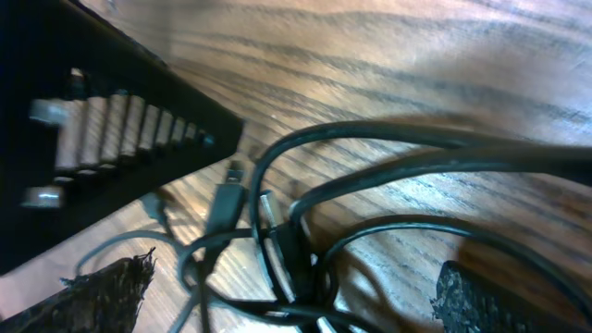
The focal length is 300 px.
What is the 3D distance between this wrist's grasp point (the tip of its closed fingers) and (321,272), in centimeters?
3.4

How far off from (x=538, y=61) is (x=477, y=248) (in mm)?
59

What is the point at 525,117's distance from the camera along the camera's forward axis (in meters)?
0.088

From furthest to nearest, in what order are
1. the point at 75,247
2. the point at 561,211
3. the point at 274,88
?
the point at 75,247 > the point at 274,88 > the point at 561,211

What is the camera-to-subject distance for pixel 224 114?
0.347 ft

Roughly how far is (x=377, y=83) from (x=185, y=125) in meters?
0.070

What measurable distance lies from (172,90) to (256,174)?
0.064 meters

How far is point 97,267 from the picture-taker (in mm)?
239

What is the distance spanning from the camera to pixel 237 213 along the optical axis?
135mm

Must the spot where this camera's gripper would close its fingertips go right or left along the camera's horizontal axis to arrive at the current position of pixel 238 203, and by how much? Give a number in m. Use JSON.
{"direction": "left", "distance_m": 0.025}

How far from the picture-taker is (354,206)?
0.391ft

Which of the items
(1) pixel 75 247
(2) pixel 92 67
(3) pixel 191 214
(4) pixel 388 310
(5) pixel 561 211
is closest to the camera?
(2) pixel 92 67

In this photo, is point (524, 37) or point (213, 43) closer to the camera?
point (524, 37)

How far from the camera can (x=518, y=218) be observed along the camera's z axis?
9.1 cm

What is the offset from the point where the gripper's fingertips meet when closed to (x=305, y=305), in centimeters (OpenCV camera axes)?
(0.5, 2.1, 2.5)

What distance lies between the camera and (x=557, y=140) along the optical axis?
0.278 feet

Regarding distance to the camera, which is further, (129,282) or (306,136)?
(306,136)

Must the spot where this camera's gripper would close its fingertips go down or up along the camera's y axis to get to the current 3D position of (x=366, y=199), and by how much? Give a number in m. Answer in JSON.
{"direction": "up", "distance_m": 0.022}

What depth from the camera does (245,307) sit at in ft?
0.406

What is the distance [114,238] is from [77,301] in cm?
17.8

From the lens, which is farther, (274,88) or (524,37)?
(274,88)

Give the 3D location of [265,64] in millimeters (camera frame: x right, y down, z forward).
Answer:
(-13, -46, 137)

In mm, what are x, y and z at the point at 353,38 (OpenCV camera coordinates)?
(23, -48, 114)

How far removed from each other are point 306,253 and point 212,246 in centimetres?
4.1

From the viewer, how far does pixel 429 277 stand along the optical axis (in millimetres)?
106

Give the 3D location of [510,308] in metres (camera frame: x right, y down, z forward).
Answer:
(0.048, 0.032, 0.066)
